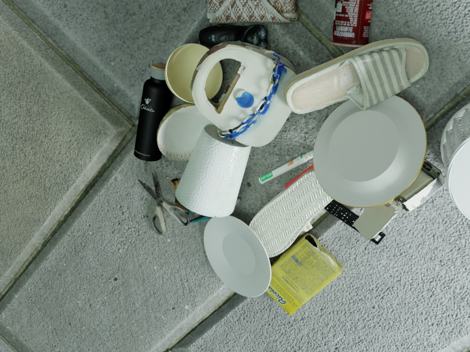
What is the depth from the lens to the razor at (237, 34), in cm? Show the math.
Edge pixels: (198, 35), (267, 36)
True size parallel to the image plane ≈ 13.6 cm
Size in the image = √((267 − 198)² + (36 − 35)²) = 69 px
Focal length ≈ 480 px
Distance from the camera = focal length × true size / size in the image = 480 × 13.6 / 69 = 94.6 cm
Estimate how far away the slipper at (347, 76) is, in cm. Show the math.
Edge pixels: (291, 109), (426, 50)
True size parallel to the image plane ≈ 27.1 cm
Size in the image = √((426 − 291)² + (109 − 50)²) = 147 px
Distance from the camera = focal length × true size / size in the image = 480 × 27.1 / 147 = 88.5 cm
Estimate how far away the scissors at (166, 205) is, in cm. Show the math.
Edge pixels: (140, 180), (162, 234)
True size parallel to the image plane ≈ 14.1 cm
Size in the image = √((162 − 140)² + (234 − 180)²) = 58 px
Distance from the camera = focal length × true size / size in the image = 480 × 14.1 / 58 = 116.7 cm
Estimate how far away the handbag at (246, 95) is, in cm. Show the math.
Edge pixels: (243, 42), (243, 144)
True size parallel to the image plane ≈ 19.7 cm
Size in the image = 144 − 42 = 102 px
Distance from the camera = focal length × true size / size in the image = 480 × 19.7 / 102 = 92.7 cm
